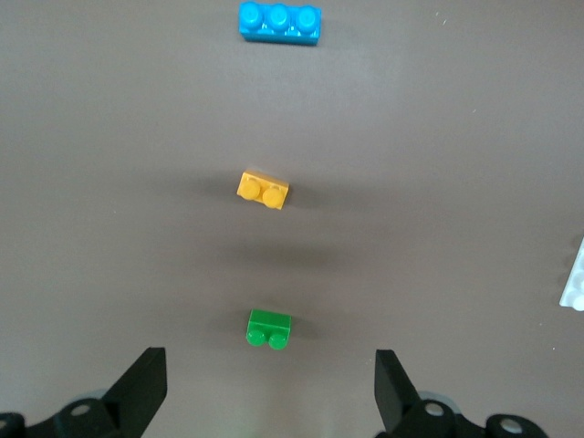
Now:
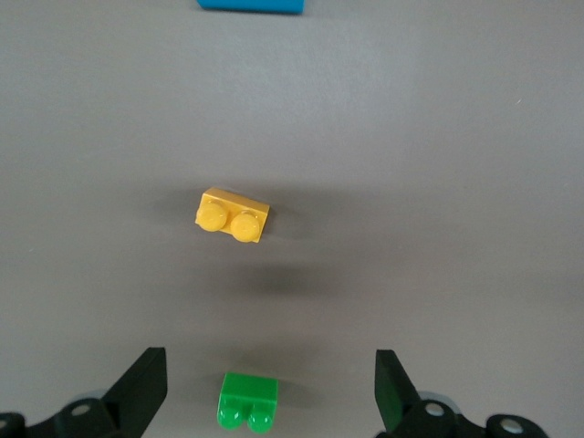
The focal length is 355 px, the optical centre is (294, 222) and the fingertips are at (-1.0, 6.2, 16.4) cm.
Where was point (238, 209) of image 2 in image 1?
[267, 184]
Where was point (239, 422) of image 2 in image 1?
[262, 341]
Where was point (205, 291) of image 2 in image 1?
[239, 246]
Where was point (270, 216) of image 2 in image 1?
[290, 191]
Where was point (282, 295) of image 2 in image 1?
[296, 251]
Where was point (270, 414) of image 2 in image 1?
[285, 337]
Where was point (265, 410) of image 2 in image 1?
[282, 333]
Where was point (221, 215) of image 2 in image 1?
[256, 189]
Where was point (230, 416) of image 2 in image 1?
[256, 336]
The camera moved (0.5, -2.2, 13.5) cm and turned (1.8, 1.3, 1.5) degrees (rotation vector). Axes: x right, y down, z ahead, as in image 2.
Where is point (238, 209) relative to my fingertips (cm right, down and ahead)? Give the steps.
Match in image 1: (267, 184)
Lens distortion: small
Without the rotation = (267, 184) rotated by (-1.8, -1.3, -1.5) degrees = (258, 196)
Shift in x = 258 − 238 = 20 px
Pixels from centre = 258 − 294 = -36 px
Depth = (focal length × move right − pixels from centre × move ahead) ÷ shift = (355 × 0.5 − (-36) × 13.5) ÷ 20 = (177.5 − (-486)) ÷ 20 = 663.5 ÷ 20 = 33.2 cm
Right of the camera = (x − centre x) × depth ÷ focal length = (238 − 294) × 33.2 ÷ 355 = -5.2 cm
Down from the camera = (y − centre y) × depth ÷ focal length = (209 − 222) × 33.2 ÷ 355 = -1.2 cm
From the fingertips = (right, down, depth) − fingertips = (-5.2, -1.2, 33.2) − (-1.0, 6.2, 16.4) = (-4.2, -7.4, 16.8) cm
Between the fingers? no
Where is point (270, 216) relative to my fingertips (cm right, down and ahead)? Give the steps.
Match in image 1: (290, 191)
Lens distortion: small
Without the rotation = (290, 191) rotated by (-1.8, -1.3, -1.5) degrees = (281, 202)
Shift in y = 202 − 216 = -14 px
Pixels from centre = 202 − 222 = -20 px
Depth = (focal length × move down − pixels from centre × move ahead) ÷ shift = (355 × (-2.2) − (-20) × 13.5) ÷ (-14) = (-781 − (-270)) ÷ (-14) = -511 ÷ (-14) = 36.5 cm
Right of the camera = (x − centre x) × depth ÷ focal length = (270 − 294) × 36.5 ÷ 355 = -2.5 cm
Down from the camera = (y − centre y) × depth ÷ focal length = (216 − 222) × 36.5 ÷ 355 = -0.6 cm
From the fingertips = (right, down, depth) − fingertips = (-2.5, -0.6, 36.5) − (-1.0, 6.2, 16.4) = (-1.5, -6.8, 20.1) cm
Between the fingers? no
